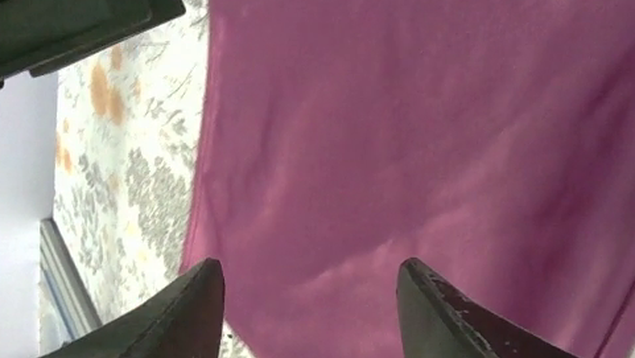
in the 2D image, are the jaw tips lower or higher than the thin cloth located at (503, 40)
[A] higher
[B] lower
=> [B] lower
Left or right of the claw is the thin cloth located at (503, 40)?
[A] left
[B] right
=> [B] right
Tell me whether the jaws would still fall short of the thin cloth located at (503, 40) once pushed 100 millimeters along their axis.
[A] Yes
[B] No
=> [B] No
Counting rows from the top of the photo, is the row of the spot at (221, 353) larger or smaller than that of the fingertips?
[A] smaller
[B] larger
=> [B] larger
